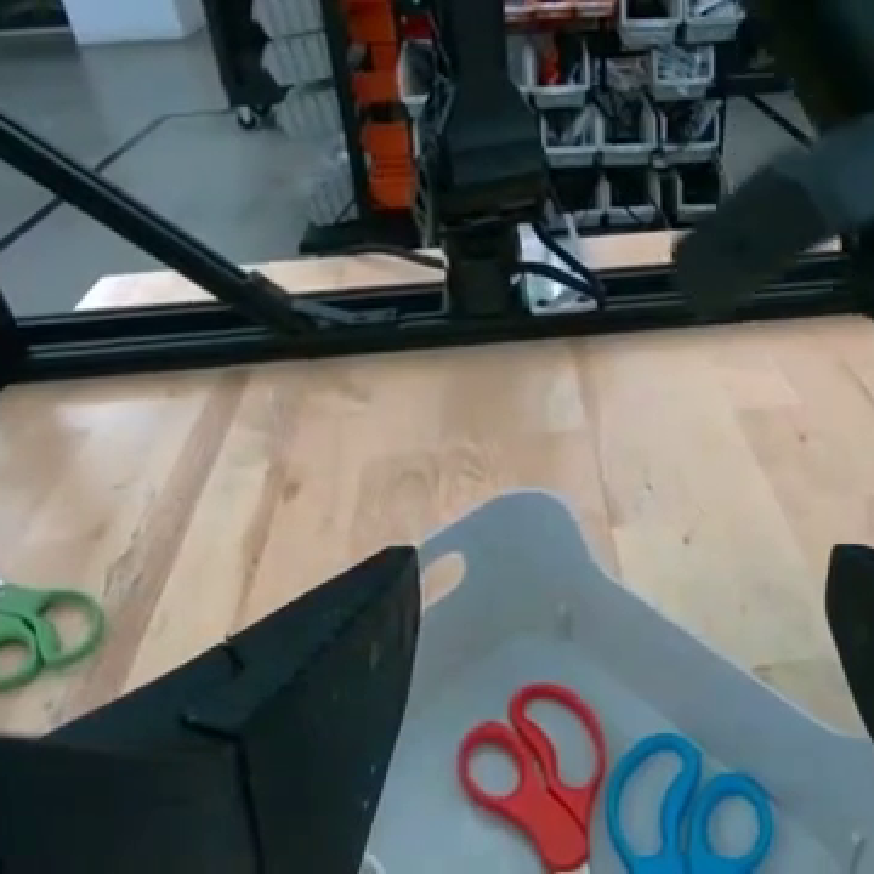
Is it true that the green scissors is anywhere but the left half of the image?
no
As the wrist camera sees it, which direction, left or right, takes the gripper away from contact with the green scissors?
right
